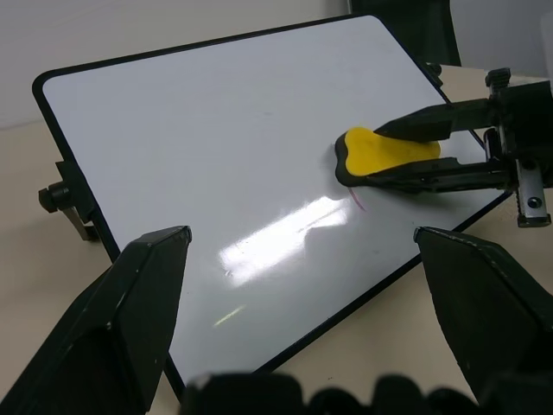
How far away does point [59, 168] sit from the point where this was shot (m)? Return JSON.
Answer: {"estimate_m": 0.175}
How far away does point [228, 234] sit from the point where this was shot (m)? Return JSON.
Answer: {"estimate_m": 0.189}
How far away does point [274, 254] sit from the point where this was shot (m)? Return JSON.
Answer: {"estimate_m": 0.191}
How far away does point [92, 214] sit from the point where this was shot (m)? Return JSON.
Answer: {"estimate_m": 0.172}
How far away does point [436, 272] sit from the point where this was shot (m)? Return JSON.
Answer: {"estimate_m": 0.093}
